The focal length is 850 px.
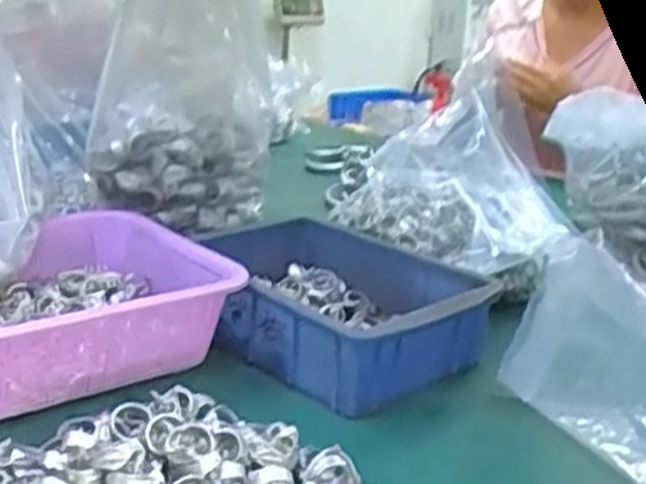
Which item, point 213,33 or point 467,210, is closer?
point 467,210

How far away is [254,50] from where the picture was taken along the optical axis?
1.021 metres

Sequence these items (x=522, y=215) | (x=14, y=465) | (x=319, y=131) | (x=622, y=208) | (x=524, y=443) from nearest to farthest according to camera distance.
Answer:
(x=14, y=465), (x=524, y=443), (x=522, y=215), (x=622, y=208), (x=319, y=131)

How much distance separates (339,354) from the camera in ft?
1.957

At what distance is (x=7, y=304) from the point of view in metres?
0.649

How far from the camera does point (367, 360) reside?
0.601m

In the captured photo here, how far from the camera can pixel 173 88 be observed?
0.876 meters

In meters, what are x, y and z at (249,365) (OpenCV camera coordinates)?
(-0.059, 0.099, 0.676)

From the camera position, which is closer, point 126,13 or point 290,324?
point 290,324

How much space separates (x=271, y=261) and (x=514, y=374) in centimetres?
27.0

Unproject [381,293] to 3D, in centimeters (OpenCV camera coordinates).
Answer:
(5.3, 4.8, 78.3)

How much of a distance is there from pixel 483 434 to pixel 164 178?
0.386m

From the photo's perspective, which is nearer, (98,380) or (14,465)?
(14,465)

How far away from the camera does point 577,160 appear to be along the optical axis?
3.447 feet

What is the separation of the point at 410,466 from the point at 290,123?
98.8 centimetres

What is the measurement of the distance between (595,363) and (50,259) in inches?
17.87

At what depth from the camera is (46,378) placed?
23.03 inches

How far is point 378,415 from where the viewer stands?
616 mm

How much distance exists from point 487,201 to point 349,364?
30.0cm

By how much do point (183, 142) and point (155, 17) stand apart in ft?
0.667

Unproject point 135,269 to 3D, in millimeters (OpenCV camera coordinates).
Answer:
(-165, 24, 740)

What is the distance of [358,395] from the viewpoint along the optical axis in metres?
0.606

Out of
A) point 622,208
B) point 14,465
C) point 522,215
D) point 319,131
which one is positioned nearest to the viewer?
point 14,465
